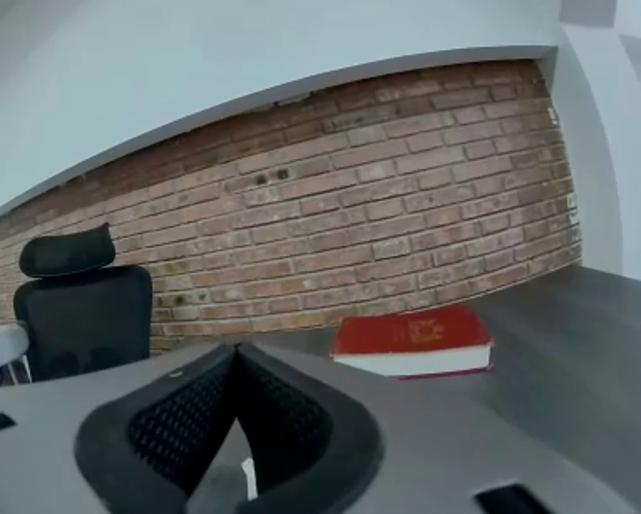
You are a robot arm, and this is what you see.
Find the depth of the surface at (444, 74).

749 mm from the camera.

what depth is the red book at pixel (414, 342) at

476 mm or so.

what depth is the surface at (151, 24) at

Maybe 550 mm.

